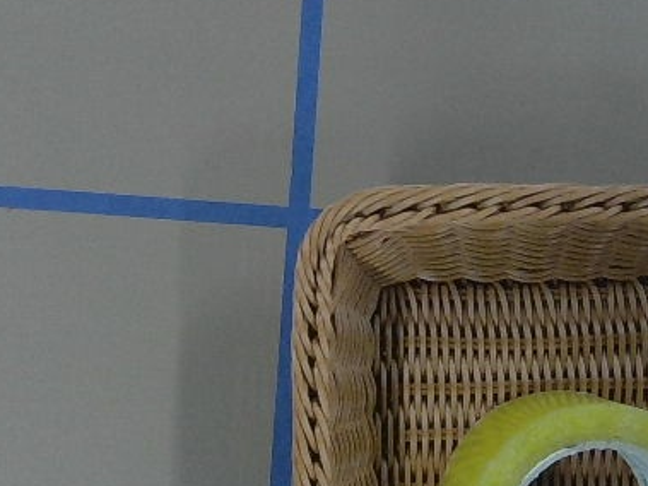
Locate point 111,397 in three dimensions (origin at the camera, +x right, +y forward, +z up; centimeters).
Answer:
(-9.8, 36.0, -7.1)

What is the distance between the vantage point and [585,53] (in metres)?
0.39

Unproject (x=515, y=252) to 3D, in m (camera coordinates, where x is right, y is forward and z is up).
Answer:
(0.080, 0.336, -0.004)

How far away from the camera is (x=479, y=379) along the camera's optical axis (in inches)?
14.04

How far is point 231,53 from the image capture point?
0.38m

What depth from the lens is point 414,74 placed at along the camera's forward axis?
38.4 centimetres

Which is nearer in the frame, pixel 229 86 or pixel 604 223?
pixel 604 223

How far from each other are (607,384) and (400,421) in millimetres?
95

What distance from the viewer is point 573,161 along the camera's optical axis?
0.38 metres

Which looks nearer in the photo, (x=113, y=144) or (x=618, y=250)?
(x=618, y=250)

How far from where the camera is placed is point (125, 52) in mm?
378

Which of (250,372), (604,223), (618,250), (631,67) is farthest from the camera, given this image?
(631,67)

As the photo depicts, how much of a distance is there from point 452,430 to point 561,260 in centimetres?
8.9

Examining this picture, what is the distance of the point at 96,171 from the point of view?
1.218 feet

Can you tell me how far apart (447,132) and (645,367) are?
14.1 cm

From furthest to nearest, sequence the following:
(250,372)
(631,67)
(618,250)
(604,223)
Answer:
1. (631,67)
2. (250,372)
3. (618,250)
4. (604,223)

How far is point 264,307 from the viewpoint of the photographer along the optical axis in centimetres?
36.8

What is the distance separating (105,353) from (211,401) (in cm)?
5.4

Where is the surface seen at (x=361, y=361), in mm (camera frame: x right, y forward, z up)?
(16, 345, -52)

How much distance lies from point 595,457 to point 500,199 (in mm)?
133

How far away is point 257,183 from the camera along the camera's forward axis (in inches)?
14.75

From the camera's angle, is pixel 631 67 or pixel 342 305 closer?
pixel 342 305

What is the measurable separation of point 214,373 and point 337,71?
0.15m
